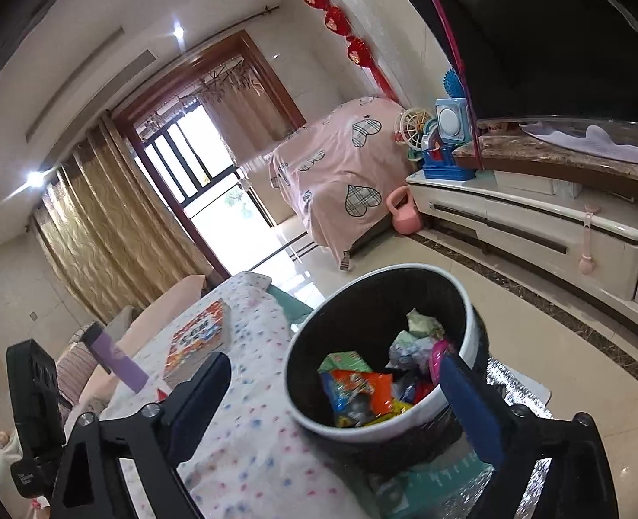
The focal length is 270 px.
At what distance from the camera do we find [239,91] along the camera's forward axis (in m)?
2.71

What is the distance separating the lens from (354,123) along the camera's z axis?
1418 millimetres

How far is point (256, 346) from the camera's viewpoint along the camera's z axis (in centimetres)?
38.5

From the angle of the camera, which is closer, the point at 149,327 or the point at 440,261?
the point at 440,261

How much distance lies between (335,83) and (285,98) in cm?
47.0

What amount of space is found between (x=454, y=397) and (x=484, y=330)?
147 mm

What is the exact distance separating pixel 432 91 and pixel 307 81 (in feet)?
4.30

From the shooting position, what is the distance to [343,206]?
4.661 ft

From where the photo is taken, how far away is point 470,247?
3.483ft

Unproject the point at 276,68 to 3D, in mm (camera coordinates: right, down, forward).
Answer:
(-399, -1726, 1935)

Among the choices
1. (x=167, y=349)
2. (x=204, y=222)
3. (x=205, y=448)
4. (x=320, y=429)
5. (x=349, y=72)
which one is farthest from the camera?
(x=204, y=222)

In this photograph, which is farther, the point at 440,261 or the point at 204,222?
the point at 204,222

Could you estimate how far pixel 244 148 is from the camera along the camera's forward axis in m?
3.28

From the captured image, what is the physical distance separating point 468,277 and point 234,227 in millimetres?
3378

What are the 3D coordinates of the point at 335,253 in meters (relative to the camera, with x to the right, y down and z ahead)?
(0.091, -0.034, 1.459)

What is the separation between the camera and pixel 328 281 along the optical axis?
155.5cm

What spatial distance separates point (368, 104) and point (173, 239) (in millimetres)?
1885

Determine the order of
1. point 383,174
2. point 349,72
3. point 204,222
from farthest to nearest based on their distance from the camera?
point 204,222 > point 349,72 > point 383,174

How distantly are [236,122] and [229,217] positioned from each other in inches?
53.40

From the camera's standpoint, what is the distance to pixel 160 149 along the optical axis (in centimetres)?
314.8

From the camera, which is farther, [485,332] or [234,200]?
[234,200]

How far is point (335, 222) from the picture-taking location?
1.44 meters

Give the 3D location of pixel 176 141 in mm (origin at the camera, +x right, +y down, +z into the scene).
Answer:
(-2066, -1735, 3177)
